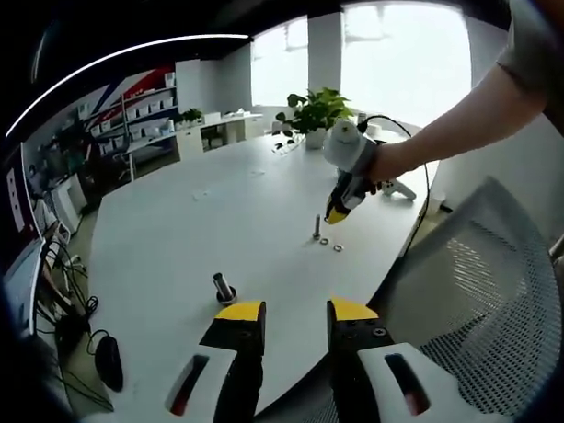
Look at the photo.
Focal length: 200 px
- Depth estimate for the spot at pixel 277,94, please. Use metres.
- 3.43 m
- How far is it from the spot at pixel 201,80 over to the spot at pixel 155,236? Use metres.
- 5.88 m
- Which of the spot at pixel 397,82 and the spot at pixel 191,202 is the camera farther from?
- the spot at pixel 397,82
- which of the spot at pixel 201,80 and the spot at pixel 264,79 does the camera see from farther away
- the spot at pixel 201,80
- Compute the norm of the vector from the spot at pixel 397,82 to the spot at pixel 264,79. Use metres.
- 2.83 m
